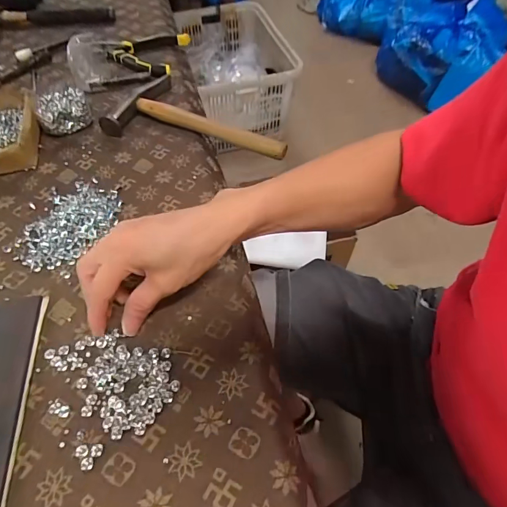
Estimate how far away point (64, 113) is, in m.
0.497
